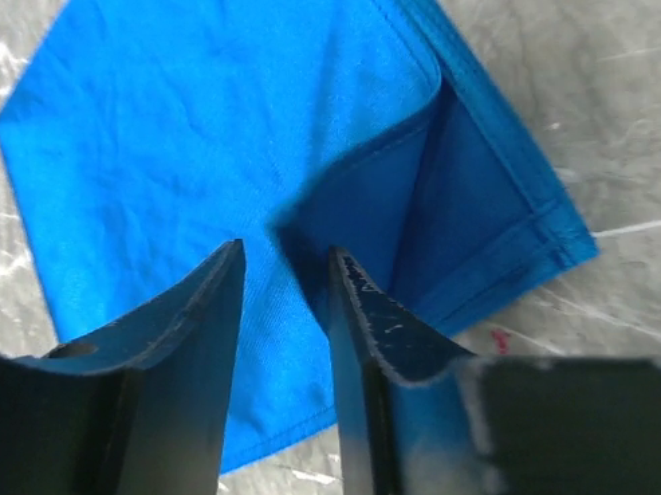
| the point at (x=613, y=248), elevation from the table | 0 in |
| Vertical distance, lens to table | 6 in |
